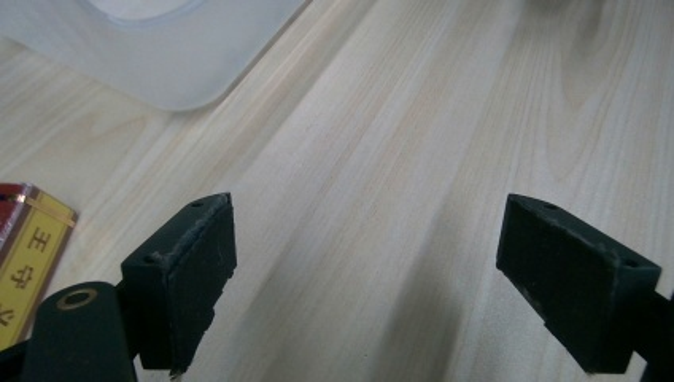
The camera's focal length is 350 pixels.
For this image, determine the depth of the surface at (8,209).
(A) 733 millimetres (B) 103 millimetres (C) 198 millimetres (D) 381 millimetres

(B)

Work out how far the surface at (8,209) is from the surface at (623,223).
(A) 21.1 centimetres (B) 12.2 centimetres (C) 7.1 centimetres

(A)

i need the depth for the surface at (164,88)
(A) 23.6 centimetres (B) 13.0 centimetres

(B)

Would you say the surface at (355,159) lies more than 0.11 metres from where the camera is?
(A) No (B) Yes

(B)

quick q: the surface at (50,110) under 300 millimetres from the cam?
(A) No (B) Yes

(B)

